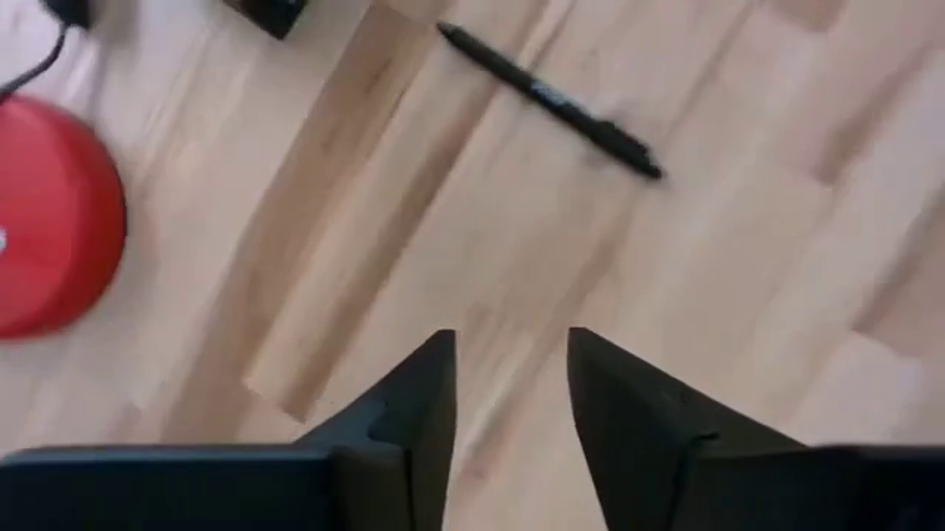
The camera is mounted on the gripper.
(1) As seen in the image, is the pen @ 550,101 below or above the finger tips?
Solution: above
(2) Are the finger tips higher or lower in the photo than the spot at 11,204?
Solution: lower
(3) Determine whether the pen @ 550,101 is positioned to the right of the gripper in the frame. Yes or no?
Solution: yes
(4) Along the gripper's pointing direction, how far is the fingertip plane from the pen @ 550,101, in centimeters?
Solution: 16.9 centimeters
